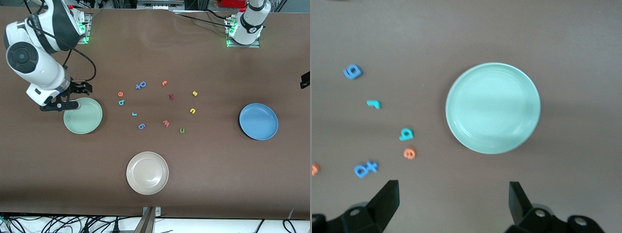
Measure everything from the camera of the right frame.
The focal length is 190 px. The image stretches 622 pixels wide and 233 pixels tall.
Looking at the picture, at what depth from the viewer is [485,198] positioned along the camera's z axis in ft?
1.619

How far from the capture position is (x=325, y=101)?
1.357ft

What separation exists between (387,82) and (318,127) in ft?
0.663

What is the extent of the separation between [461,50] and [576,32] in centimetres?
23.5

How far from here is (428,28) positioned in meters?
0.371

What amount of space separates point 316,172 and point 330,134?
0.117m

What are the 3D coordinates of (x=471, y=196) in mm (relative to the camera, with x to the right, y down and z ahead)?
(9, 207, 491)

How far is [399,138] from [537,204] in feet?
1.292

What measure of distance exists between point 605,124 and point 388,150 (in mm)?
515

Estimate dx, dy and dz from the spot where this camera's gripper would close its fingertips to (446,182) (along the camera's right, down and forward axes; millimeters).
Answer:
(-44, 106, 314)

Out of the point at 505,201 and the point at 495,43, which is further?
the point at 505,201

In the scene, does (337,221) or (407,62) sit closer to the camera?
(337,221)

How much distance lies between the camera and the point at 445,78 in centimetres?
40.0

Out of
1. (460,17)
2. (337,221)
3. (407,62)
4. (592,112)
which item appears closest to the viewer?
(337,221)

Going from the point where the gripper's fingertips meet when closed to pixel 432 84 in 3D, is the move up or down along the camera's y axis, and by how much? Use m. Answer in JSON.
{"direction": "up", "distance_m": 0.131}

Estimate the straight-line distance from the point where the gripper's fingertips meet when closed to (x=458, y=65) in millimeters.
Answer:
284

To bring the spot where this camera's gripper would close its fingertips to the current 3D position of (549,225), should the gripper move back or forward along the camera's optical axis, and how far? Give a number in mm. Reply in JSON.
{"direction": "back", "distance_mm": 67}

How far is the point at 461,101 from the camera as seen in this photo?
0.407 metres

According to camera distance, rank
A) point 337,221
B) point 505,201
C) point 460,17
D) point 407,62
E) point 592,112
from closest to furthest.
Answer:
point 337,221 → point 460,17 → point 407,62 → point 592,112 → point 505,201

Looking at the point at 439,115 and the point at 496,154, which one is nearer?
the point at 439,115

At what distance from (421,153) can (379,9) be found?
1.043ft

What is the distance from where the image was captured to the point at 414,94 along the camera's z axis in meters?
0.410

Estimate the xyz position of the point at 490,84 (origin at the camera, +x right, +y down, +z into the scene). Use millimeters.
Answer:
(47, -69, 399)

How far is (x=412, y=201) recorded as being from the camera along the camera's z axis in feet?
1.626

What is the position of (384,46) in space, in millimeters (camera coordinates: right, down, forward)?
(-173, -144, 381)

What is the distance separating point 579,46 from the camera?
1.255ft

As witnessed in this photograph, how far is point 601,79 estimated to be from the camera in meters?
0.403
